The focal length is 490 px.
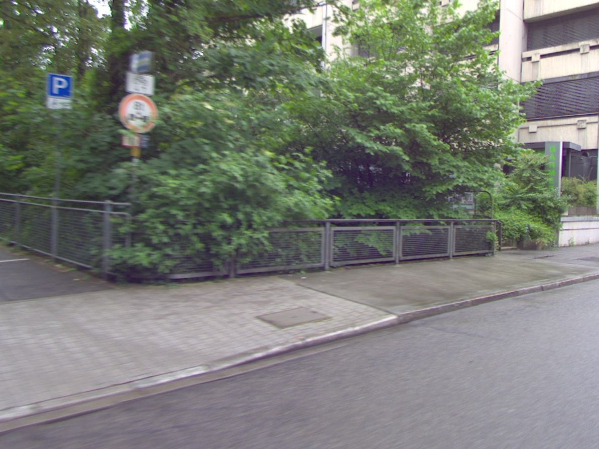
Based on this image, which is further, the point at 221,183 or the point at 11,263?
the point at 11,263

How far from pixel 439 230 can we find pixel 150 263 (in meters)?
9.88

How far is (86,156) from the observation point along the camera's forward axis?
1086cm

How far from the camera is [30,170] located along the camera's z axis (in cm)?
1042

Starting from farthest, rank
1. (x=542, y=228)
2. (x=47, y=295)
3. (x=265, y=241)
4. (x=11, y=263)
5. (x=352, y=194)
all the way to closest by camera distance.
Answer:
(x=542, y=228)
(x=352, y=194)
(x=11, y=263)
(x=265, y=241)
(x=47, y=295)

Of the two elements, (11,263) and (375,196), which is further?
(375,196)

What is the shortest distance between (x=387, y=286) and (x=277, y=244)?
2.20 m

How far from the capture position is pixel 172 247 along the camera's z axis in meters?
7.71

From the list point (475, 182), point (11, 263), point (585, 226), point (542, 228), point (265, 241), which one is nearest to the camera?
point (265, 241)

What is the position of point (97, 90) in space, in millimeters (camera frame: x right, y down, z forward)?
(-4513, -2873, 10970)

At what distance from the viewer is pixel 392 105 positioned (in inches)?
521

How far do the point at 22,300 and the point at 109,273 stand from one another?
4.75 feet

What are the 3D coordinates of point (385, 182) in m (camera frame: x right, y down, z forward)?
(2.62, -1.24, 15.00)

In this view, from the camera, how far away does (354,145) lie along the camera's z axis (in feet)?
46.7

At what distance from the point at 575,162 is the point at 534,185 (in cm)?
490

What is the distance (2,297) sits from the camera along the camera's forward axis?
6628 mm

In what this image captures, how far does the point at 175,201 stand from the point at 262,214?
1443 millimetres

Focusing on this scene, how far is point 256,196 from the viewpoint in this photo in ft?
27.6

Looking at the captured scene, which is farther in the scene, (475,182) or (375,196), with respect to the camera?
(375,196)

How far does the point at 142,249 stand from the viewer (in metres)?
7.67

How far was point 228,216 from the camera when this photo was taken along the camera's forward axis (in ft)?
26.5

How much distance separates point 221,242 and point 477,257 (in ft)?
25.6

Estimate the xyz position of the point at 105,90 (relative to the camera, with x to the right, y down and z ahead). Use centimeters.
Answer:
(-430, -287, 1088)
